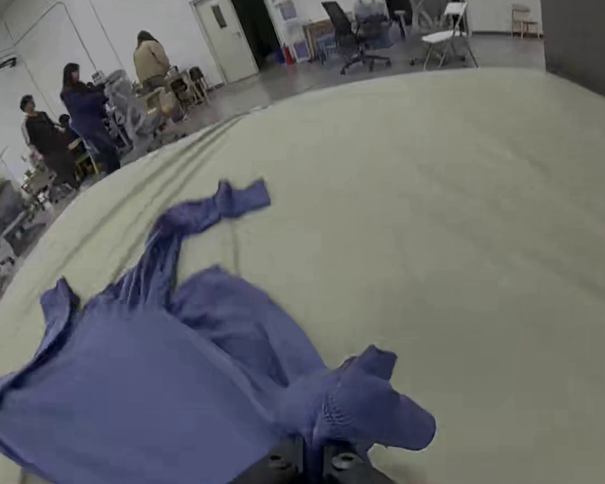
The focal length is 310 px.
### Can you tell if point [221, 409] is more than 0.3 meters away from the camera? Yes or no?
no

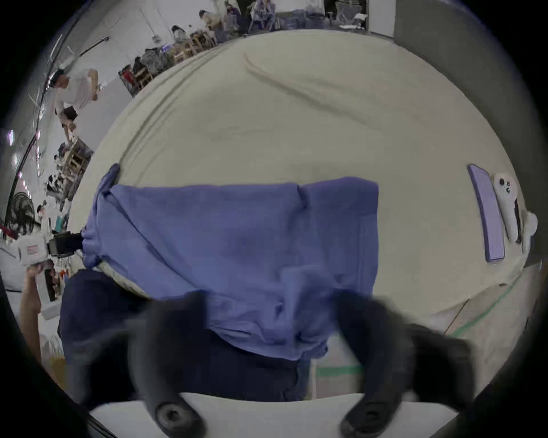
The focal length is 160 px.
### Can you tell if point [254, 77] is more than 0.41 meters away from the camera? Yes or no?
no

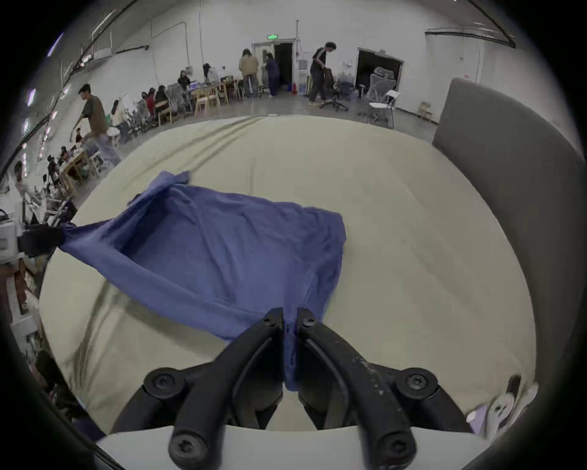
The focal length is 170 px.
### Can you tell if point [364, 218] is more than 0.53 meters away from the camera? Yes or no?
no

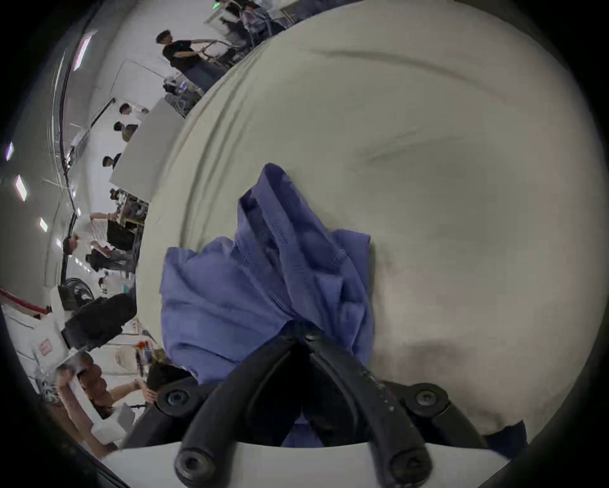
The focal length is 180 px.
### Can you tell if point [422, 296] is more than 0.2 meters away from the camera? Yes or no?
no

